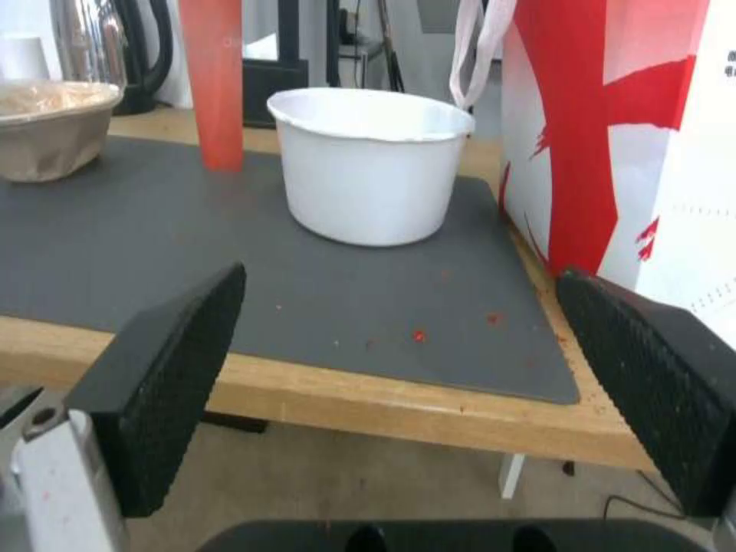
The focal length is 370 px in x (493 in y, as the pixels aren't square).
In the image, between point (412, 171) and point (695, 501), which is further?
point (412, 171)

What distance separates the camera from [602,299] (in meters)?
0.10

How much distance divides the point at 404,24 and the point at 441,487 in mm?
2440

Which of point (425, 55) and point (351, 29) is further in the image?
point (425, 55)

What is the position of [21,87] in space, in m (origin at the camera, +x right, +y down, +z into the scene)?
(-0.475, -0.196, 0.502)

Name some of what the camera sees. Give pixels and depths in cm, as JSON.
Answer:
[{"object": "wide white bowl", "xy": [370, 163], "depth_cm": 33.2}, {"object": "red cup", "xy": [211, 77], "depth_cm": 47.7}, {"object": "beige paper bowl", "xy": [54, 127], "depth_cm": 42.1}, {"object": "takeout bag", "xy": [637, 131], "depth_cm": 22.6}]

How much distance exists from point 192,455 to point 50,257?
0.97 metres

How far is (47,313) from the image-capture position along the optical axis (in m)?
0.26

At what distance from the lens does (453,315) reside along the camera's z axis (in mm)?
296

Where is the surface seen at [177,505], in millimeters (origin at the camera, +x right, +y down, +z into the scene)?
(-541, 480, 1039)

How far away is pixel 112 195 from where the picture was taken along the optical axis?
0.44 meters

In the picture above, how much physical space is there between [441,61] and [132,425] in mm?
3046

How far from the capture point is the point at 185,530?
39.22 inches

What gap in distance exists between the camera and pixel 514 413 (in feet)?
0.72

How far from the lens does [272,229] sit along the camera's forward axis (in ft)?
1.30

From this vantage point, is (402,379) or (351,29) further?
(351,29)

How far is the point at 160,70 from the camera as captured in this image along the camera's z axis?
2.526ft

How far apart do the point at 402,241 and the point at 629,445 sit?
0.747 feet
